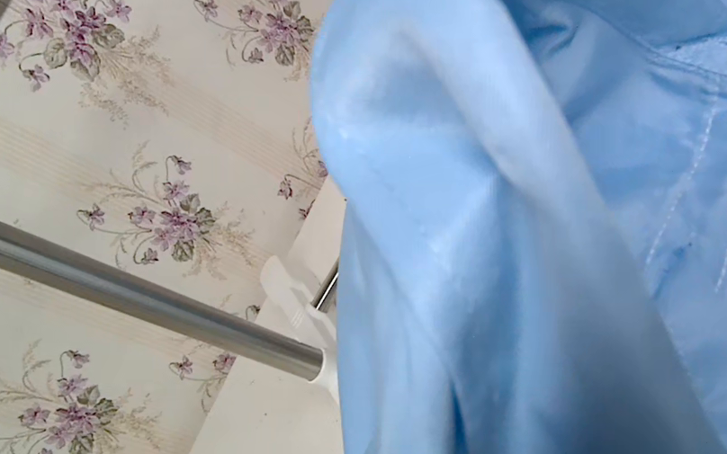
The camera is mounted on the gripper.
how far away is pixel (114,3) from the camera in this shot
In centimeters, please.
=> ~61.9 cm
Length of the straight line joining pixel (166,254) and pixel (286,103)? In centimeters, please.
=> ~20.3 cm
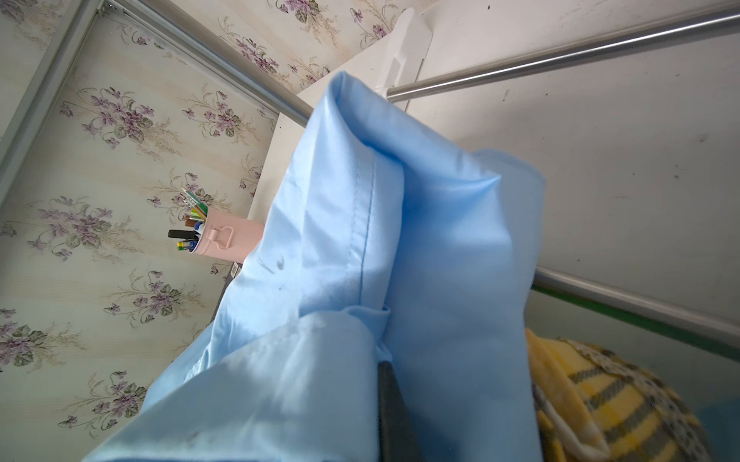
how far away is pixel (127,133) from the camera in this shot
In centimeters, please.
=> ~56.9 cm
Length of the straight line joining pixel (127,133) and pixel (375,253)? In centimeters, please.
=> ~74.4 cm
